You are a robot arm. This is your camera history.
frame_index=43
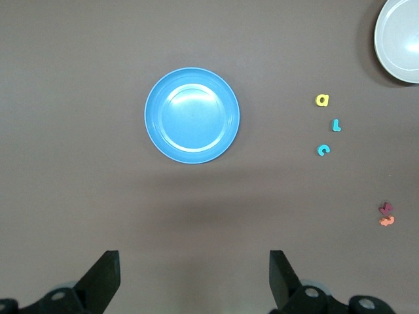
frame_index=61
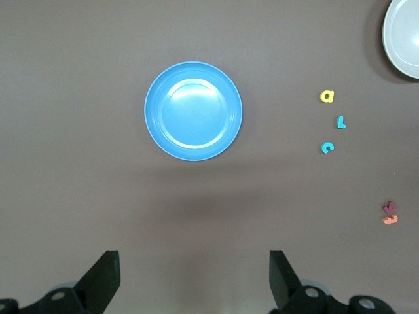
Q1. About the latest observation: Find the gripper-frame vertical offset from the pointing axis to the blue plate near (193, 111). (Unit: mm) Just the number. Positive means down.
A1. -130

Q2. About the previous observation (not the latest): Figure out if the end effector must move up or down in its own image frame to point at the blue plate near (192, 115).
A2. up

